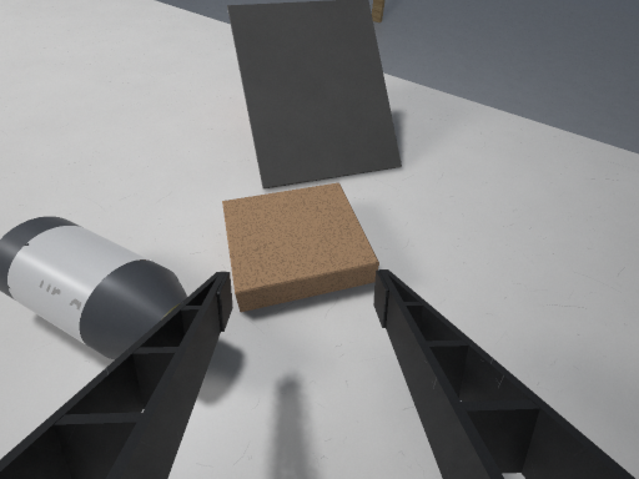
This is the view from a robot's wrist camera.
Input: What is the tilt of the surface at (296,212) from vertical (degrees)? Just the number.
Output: 90
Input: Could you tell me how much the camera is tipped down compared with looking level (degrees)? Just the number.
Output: 48
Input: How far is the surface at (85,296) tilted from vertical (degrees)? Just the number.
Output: 63
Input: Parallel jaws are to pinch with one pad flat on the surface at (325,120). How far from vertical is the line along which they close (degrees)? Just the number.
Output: 40
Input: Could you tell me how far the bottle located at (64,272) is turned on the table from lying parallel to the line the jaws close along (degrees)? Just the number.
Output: 29
